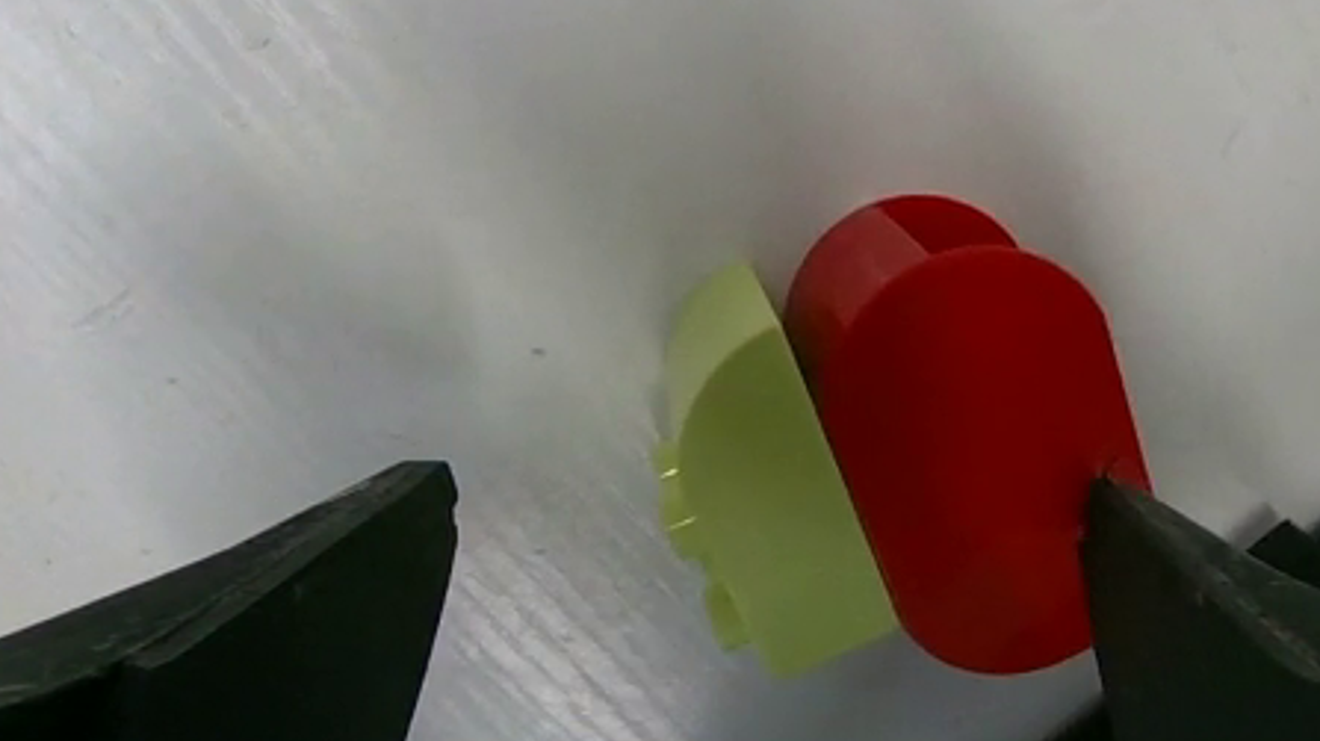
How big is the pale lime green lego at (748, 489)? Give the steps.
Actual size: about 5.1 cm
Edge pixels: (679, 315), (817, 663)
Size in pixels = sqrt((817 - 679)^2 + (663 - 315)^2) = 374 px
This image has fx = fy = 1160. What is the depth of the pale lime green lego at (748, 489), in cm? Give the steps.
Distance from the camera = focal length * actual size / size in pixels = 1160 * 5.1 / 374 = 15.8 cm
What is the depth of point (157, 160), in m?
0.149
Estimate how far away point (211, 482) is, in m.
0.165
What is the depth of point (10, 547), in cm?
16.3
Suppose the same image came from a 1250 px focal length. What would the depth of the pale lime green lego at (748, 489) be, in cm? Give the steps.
Distance from the camera = focal length * actual size / size in pixels = 1250 * 5.1 / 374 = 17.0 cm
